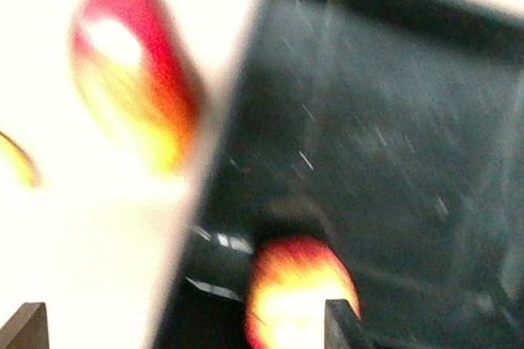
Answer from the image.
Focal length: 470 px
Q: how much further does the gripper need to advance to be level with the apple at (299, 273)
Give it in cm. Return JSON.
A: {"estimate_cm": 9.9}
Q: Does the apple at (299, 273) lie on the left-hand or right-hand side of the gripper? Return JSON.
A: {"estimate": "right"}
